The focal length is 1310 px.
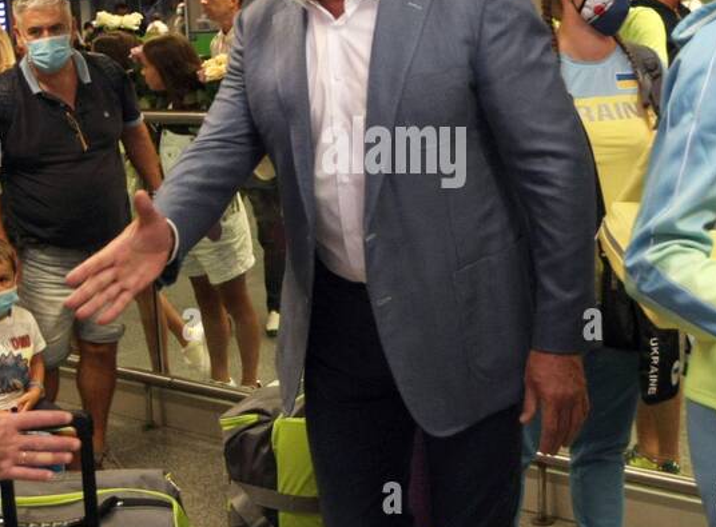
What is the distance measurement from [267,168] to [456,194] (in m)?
2.76

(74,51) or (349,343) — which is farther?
(74,51)

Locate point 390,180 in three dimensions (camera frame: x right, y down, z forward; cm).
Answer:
(5, -13, 212)

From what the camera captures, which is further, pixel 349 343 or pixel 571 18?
pixel 571 18

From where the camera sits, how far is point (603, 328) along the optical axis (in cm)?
327

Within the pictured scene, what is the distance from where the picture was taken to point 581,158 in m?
2.15

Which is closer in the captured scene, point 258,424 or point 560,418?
point 560,418

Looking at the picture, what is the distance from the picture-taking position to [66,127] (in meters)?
4.55

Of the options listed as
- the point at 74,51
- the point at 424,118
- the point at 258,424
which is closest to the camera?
the point at 424,118

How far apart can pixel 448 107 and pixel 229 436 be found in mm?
1163

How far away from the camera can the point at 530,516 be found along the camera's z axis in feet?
13.4

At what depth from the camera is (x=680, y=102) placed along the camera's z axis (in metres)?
1.76

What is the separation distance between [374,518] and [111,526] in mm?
471

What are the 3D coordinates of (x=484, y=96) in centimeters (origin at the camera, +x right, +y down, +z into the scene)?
(21, -27, 214)

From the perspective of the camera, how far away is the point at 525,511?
412 centimetres

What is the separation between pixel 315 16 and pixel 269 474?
1.10 m

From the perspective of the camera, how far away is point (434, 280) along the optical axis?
2.17 metres

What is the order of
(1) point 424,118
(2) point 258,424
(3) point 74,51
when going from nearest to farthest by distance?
(1) point 424,118 → (2) point 258,424 → (3) point 74,51

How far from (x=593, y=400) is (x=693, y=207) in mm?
1666

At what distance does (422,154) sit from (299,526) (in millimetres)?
1081

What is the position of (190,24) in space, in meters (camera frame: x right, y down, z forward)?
(-3.24, -4.64, 25.32)

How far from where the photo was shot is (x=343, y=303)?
2.30 m

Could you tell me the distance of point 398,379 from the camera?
2170 mm
